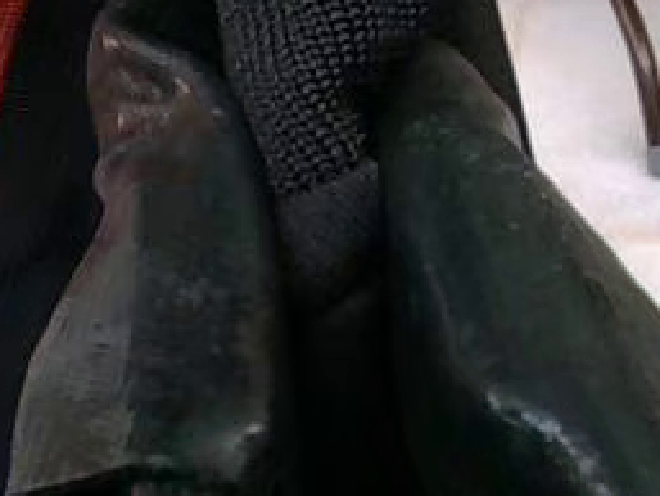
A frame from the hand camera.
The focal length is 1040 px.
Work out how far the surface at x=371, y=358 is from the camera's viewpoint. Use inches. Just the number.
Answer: 2.7
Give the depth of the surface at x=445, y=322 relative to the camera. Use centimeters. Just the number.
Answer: 6.2
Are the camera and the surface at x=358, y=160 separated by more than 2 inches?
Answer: yep
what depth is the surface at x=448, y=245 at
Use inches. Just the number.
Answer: 2.5
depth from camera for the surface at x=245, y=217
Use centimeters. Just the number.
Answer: 6.6
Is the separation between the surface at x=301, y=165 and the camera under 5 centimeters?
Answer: nope
